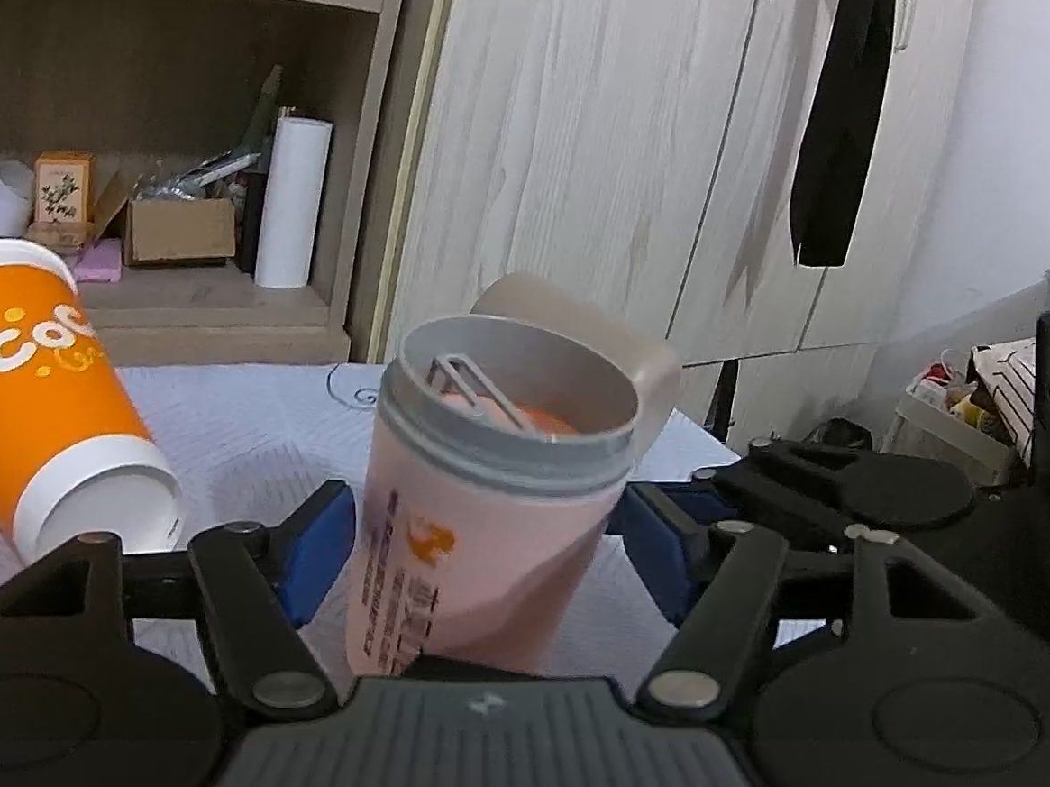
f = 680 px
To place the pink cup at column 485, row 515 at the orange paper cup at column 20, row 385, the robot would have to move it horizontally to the left in the image.
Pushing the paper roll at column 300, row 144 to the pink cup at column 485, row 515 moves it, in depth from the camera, closer
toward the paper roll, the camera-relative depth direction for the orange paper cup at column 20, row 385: farther
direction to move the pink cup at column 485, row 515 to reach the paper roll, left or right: left
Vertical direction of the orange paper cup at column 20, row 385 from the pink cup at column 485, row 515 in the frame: up
